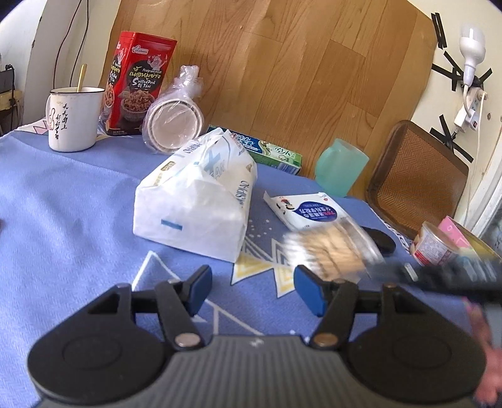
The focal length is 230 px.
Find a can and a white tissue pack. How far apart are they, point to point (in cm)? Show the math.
Can: at (436, 248), depth: about 27.9 cm
White tissue pack: at (194, 201), depth: about 15.2 cm
Offset in the image plane: about 32.4 cm
Depth offset = 27.9 - 15.2 = 12.7 cm
Distance = sqrt(offset in the image plane^2 + depth offset^2) = sqrt(32.4^2 + 12.7^2) = 34.8 cm
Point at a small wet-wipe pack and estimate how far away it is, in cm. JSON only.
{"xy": [309, 210], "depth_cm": 28.1}
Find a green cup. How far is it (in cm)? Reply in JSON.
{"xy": [340, 168], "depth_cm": 41.8}
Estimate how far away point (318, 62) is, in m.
0.41
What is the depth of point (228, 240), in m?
0.17
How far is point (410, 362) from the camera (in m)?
0.04
